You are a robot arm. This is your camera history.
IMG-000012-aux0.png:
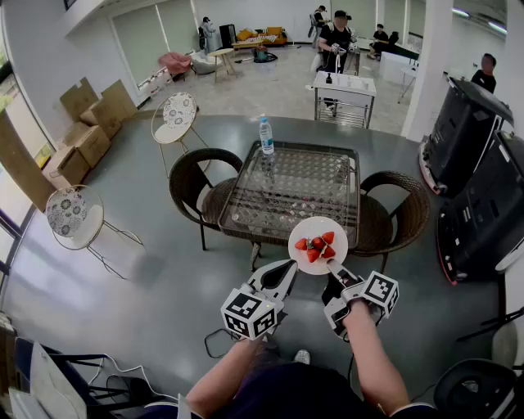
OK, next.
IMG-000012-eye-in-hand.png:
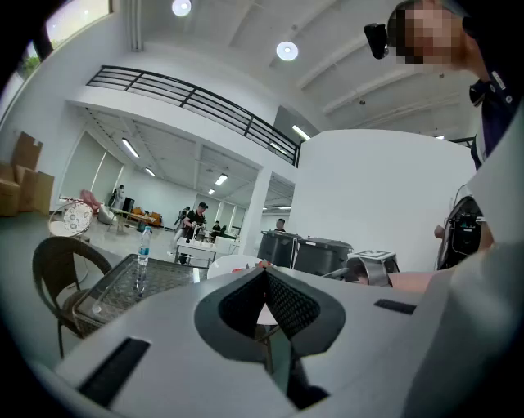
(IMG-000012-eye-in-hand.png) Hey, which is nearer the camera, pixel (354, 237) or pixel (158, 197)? Pixel (354, 237)
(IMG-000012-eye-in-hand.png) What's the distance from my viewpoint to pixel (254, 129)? 2.47 metres
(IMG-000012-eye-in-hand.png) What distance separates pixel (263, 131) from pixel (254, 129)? 0.31 metres
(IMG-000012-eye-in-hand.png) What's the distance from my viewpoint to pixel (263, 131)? 2.70 metres
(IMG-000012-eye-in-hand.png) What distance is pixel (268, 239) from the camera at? 1.89 metres
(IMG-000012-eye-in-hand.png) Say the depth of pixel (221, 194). 5.54 metres
